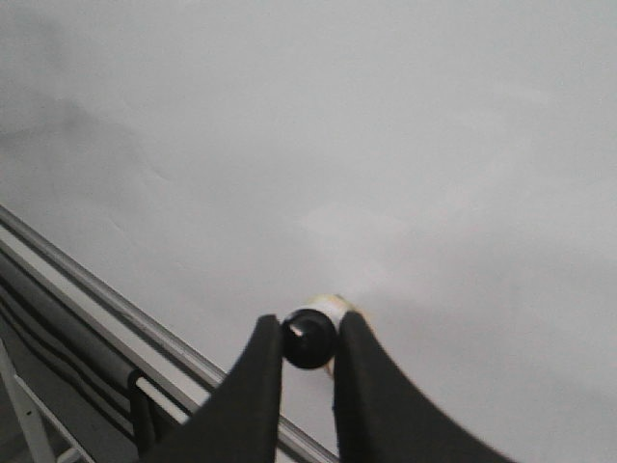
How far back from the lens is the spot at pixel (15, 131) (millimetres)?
about 441 mm
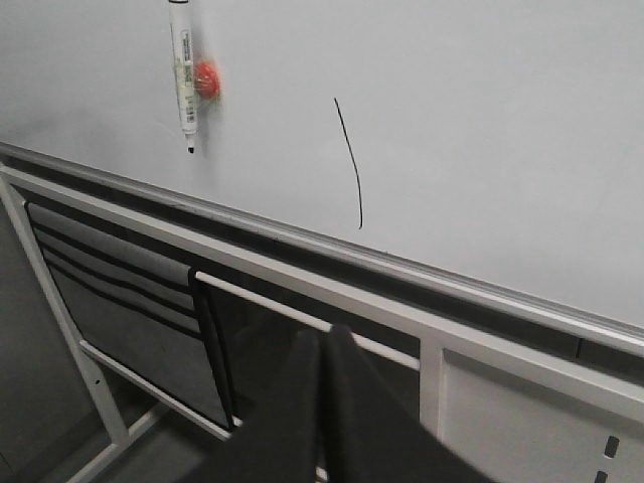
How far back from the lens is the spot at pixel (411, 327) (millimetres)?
about 415 mm
